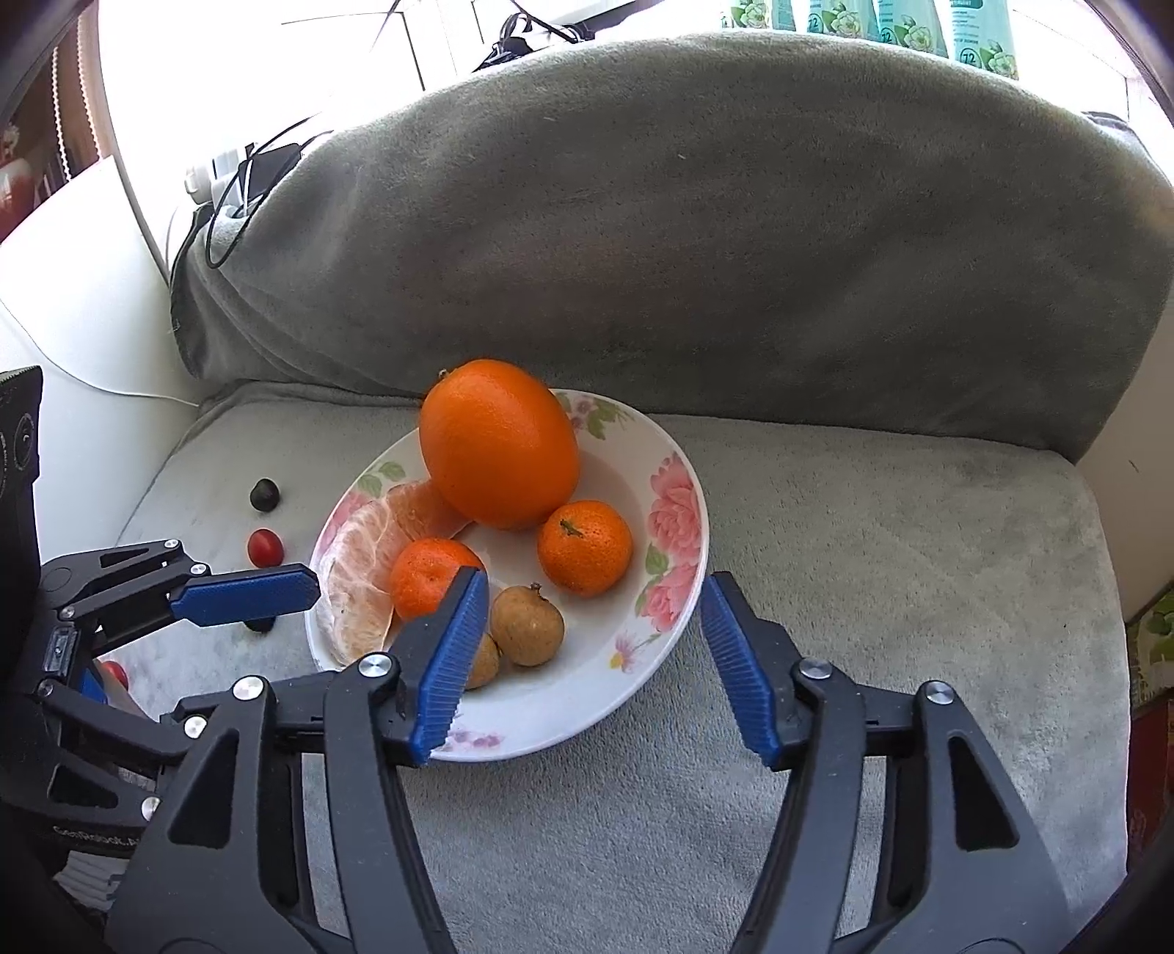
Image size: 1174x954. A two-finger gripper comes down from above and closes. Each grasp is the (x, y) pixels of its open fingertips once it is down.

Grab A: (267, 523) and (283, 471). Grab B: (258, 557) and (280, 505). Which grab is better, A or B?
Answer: A

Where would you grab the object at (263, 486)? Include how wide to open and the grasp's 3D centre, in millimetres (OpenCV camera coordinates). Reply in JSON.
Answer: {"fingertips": [[248, 522], [288, 477]], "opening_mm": 46, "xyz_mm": [-234, 26, 266]}

